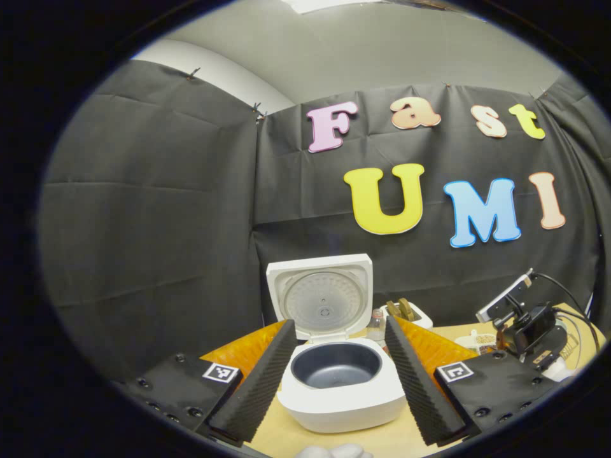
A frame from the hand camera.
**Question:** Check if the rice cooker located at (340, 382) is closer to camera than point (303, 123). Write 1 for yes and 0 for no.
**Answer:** 1

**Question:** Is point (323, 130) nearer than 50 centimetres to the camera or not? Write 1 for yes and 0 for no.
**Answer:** 0

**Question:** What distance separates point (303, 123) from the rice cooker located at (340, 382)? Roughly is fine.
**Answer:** 131 centimetres.

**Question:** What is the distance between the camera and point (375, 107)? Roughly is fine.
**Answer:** 85 centimetres.

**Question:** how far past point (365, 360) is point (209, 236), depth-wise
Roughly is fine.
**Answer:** 43 centimetres.

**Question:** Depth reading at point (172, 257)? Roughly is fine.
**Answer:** 68 centimetres.

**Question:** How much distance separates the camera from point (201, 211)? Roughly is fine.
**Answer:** 83 centimetres.

